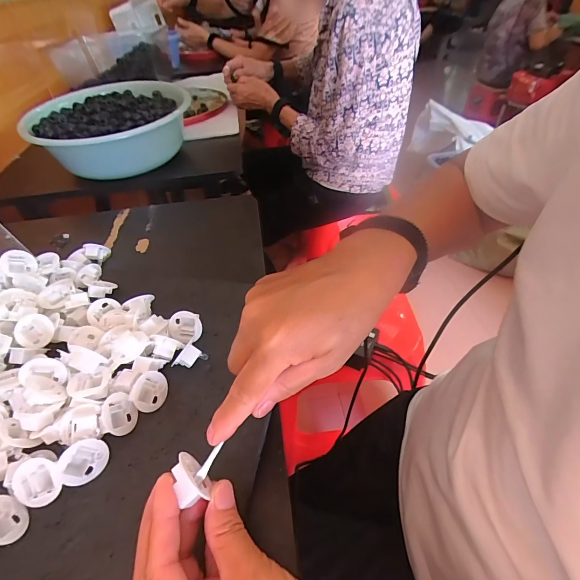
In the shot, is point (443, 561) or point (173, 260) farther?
point (173, 260)

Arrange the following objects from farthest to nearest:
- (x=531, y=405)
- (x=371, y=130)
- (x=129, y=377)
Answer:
(x=371, y=130) → (x=129, y=377) → (x=531, y=405)

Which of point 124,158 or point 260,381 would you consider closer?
point 260,381

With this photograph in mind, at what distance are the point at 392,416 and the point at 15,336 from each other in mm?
445

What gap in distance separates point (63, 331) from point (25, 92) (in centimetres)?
144.4

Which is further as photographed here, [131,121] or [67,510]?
[131,121]

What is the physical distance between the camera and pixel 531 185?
24.3 cm

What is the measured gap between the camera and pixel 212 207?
533 millimetres

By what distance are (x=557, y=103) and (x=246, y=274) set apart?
320 millimetres

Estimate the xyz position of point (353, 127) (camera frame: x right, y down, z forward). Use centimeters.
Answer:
(14.3, -36.5, 75.5)

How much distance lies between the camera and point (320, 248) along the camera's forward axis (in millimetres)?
1183

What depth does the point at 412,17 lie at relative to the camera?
2.381 feet

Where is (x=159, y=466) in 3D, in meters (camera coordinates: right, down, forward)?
(-0.102, 0.138, 0.262)

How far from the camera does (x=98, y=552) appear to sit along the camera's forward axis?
0.223 m

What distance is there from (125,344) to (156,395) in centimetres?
5.2

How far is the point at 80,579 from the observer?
0.697ft

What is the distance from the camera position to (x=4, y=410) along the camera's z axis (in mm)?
276

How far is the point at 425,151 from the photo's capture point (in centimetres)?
208.4

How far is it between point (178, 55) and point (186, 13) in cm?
15.2

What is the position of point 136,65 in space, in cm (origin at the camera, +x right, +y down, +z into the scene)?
(-42.6, -62.5, 93.4)

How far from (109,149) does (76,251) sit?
0.235 meters

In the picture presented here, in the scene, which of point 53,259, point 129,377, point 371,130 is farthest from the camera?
point 371,130

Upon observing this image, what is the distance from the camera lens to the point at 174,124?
62.3 cm
